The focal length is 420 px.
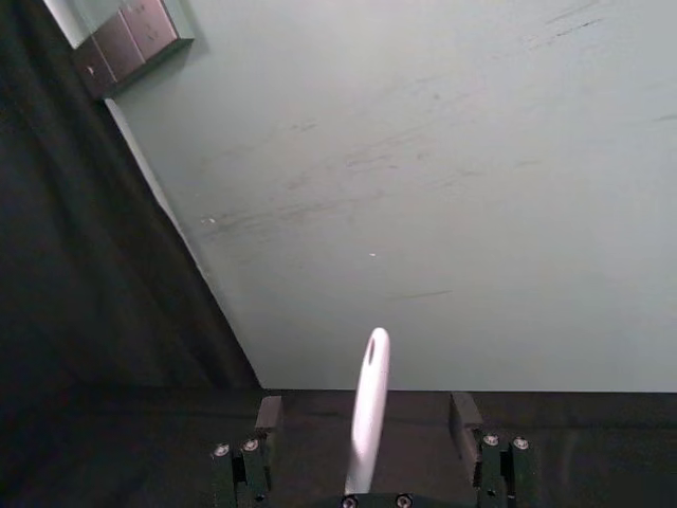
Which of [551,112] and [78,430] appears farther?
[78,430]

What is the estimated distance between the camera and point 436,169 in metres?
0.618

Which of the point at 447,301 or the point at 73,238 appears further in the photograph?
the point at 73,238

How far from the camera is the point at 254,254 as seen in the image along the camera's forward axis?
0.845 m

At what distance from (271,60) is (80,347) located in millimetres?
656

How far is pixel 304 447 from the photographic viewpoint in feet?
1.308

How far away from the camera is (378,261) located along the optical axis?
0.729 meters

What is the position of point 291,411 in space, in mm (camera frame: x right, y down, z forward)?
(-51, 171, 455)

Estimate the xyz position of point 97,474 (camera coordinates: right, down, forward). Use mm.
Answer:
(-283, 260, 487)

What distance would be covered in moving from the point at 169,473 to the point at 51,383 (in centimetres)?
50.9

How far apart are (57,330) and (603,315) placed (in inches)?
37.35

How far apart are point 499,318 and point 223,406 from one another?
1.459ft

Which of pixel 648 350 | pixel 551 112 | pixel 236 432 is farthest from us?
pixel 648 350

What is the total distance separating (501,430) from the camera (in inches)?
12.87

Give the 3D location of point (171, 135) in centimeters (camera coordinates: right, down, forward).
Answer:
(-32.1, -23.0, 80.3)

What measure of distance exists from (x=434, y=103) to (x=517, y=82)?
0.357ft

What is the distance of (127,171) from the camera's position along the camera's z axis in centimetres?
82.9

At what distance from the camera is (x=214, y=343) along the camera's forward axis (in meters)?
0.930

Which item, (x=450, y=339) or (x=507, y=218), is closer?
(x=507, y=218)

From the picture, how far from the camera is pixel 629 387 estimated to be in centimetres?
63.6

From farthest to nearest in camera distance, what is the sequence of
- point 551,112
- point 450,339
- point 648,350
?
point 450,339 → point 648,350 → point 551,112

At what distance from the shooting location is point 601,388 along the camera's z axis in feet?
2.150

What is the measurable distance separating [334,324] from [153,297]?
0.396 meters
